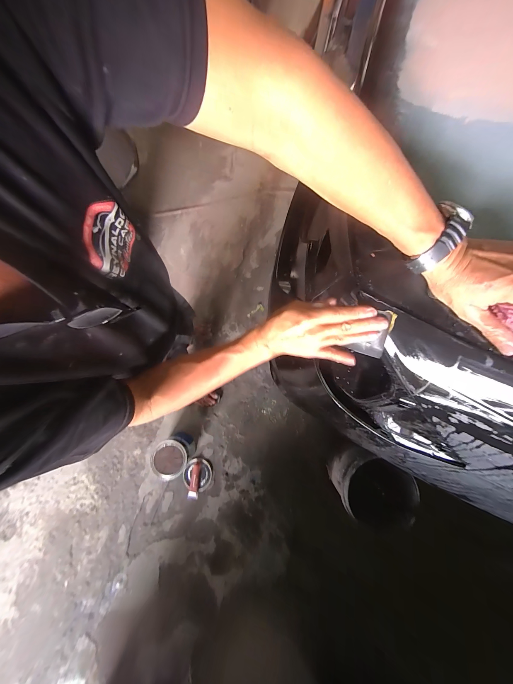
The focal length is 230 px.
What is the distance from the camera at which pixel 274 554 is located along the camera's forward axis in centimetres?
105.9

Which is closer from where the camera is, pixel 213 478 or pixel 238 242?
pixel 213 478

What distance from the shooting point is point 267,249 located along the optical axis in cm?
146.6

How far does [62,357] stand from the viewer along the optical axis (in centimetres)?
21.0

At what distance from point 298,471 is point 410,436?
2.909 ft

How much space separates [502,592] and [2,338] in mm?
2023

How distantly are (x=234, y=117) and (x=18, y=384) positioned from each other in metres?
0.264

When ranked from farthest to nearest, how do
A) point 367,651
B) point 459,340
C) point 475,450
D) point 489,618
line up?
point 489,618, point 367,651, point 475,450, point 459,340

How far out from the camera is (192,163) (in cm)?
167.7

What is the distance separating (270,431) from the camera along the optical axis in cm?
126.4

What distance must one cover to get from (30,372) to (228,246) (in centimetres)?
145.1

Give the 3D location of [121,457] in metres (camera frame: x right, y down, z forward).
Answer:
(-0.690, 0.586, 1.189)

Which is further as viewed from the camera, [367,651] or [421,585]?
[421,585]

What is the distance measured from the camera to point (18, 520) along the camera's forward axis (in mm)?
1072

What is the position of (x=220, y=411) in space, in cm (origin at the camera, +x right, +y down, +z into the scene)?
(-19.3, 37.6, 125.7)

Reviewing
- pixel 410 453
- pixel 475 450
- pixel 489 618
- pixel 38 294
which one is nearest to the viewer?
pixel 38 294

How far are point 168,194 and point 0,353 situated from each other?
1912 millimetres

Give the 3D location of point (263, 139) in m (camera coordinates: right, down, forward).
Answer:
(0.006, -0.170, 0.195)

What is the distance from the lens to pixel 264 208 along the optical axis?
1.572 m

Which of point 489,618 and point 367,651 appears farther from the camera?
point 489,618

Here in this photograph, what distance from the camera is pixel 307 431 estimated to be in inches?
49.18

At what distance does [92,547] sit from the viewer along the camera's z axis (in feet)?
3.386

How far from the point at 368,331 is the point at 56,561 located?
1.575 metres
